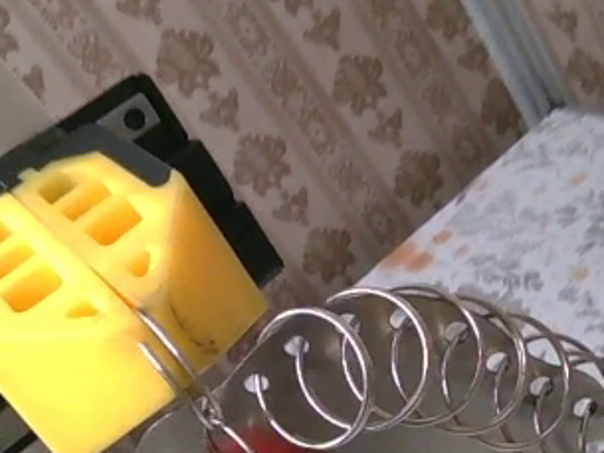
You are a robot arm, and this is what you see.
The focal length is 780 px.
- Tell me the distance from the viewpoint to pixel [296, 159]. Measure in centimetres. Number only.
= 86.0
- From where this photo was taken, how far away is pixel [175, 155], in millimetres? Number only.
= 209
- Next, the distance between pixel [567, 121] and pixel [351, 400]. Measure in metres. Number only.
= 0.796
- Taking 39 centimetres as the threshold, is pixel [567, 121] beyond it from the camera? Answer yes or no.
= Yes
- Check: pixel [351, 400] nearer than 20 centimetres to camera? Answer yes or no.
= Yes
